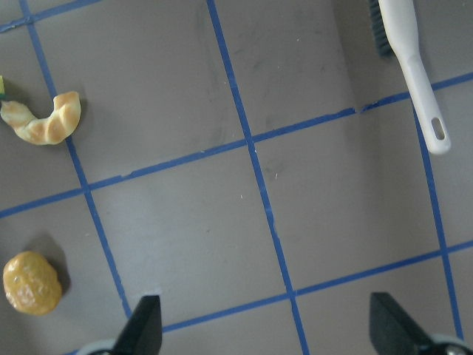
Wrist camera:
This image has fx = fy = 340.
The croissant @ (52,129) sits forty-one centimetres from the gripper's fingertips.
